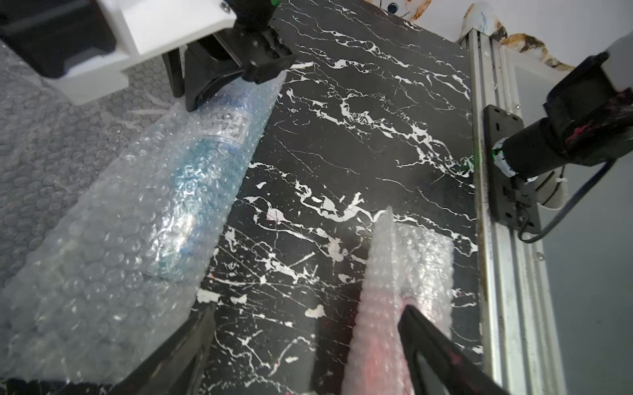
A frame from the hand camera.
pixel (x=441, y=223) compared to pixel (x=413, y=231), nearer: pixel (x=413, y=231)
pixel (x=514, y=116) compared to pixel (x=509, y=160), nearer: pixel (x=509, y=160)
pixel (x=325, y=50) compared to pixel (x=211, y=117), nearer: pixel (x=211, y=117)
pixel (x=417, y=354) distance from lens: 85 mm
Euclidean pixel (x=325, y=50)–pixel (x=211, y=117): 235 mm
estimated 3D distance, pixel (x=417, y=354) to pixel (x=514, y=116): 464 mm
